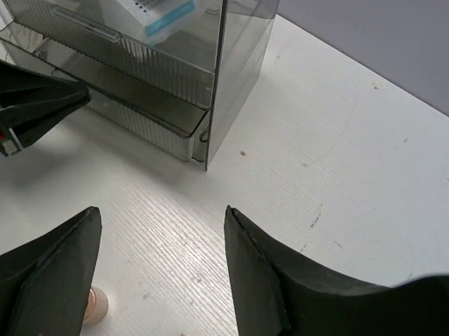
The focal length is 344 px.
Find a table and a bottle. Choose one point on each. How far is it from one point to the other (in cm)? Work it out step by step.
Table: at (161, 217), depth: about 38.2 cm
Bottle: at (95, 306), depth: about 30.1 cm
Gap in the image plane: about 8.9 cm
Depth gap = 38.2 - 30.1 = 8.1 cm
Straight-line distance = sqrt(gap in the image plane^2 + depth gap^2) = sqrt(8.9^2 + 8.1^2) = 12.0 cm
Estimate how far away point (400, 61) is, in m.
0.43
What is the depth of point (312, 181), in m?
0.40
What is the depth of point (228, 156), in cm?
41.2
